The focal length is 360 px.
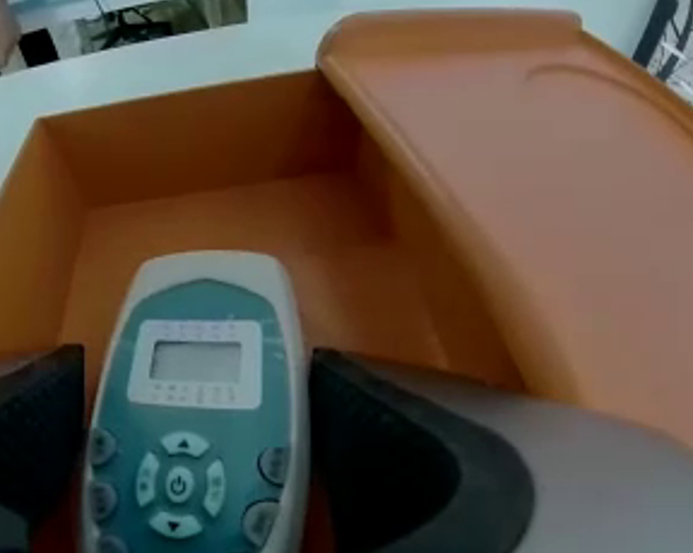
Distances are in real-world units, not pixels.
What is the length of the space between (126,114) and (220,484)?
4.96 inches

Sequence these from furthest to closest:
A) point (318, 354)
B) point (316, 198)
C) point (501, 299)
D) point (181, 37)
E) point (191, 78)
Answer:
point (181, 37)
point (191, 78)
point (316, 198)
point (318, 354)
point (501, 299)

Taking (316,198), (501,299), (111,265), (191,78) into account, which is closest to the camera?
(501,299)

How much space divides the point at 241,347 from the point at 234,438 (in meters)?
0.021

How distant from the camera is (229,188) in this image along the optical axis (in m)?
0.160

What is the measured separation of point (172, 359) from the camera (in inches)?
3.21

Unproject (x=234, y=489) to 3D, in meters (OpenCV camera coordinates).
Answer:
(-0.020, 0.047, 0.075)

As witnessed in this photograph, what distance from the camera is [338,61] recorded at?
0.114m

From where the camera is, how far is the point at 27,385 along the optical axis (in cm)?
5.4

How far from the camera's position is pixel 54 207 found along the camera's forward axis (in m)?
0.108

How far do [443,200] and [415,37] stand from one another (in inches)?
2.93

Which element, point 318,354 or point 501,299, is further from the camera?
point 318,354

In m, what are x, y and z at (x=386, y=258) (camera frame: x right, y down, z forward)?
(0.016, -0.007, 0.153)

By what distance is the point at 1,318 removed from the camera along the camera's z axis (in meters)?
0.080

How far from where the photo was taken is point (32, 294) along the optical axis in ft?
0.314

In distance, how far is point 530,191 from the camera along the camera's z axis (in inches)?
3.65

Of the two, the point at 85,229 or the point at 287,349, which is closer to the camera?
the point at 287,349

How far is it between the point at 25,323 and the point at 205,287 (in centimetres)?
7.0

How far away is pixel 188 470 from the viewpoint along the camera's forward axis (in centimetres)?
7.5

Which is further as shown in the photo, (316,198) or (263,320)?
(316,198)

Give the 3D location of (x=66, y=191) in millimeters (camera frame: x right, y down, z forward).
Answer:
(-114, -31, 118)

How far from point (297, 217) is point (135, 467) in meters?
0.113

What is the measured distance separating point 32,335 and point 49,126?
8.2 centimetres
